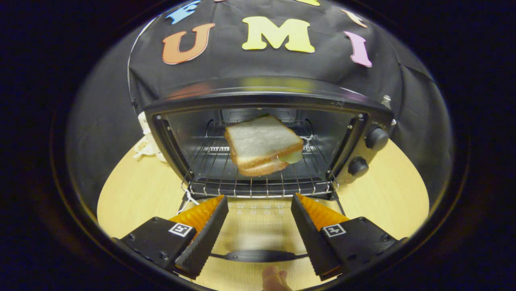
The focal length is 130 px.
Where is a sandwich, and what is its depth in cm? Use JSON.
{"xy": [266, 144], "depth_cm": 17.9}
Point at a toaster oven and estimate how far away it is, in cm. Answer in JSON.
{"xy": [339, 120], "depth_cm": 16.6}
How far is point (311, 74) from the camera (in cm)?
52.8
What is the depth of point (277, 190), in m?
0.181
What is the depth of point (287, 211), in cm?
19.6
